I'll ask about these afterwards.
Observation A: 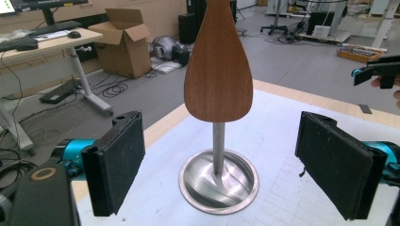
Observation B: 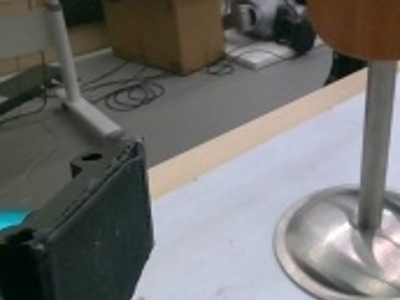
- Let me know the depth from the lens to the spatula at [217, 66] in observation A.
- 20.6 centimetres
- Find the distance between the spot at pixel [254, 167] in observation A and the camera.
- 40.2 centimetres
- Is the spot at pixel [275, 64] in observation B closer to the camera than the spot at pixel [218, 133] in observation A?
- no
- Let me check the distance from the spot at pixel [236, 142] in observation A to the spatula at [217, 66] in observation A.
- 28.9 centimetres
